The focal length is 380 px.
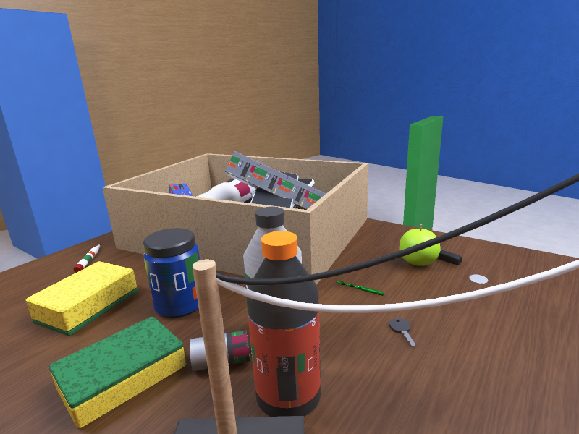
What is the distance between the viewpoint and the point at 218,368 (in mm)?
247

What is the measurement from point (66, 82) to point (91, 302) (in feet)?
7.715

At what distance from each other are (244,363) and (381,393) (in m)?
0.148

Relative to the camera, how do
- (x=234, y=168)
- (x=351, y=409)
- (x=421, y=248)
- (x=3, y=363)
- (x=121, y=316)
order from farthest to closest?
(x=234, y=168) → (x=121, y=316) → (x=3, y=363) → (x=351, y=409) → (x=421, y=248)

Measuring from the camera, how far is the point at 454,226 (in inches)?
108.04

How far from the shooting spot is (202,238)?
2.004 feet

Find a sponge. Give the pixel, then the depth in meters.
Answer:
(116, 369), 0.374 meters

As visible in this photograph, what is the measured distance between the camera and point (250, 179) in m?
0.654

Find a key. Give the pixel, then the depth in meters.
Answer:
[402, 329], 0.454 meters

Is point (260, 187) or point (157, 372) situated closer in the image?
point (157, 372)

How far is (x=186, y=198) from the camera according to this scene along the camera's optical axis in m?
0.596

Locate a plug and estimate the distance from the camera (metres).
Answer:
(449, 257), 0.603 metres

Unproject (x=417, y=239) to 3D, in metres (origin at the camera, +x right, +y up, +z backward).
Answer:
(0.195, -0.034, -0.578)

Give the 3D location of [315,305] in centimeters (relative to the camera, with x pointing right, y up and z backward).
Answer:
(1.6, -5.5, -23.6)

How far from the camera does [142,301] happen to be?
21.39 inches

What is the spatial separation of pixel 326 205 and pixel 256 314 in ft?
0.906

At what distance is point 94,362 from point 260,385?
17.5 centimetres

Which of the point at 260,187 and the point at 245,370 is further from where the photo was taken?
the point at 260,187

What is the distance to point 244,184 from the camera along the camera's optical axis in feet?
2.499

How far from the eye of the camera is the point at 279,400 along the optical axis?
0.339 meters
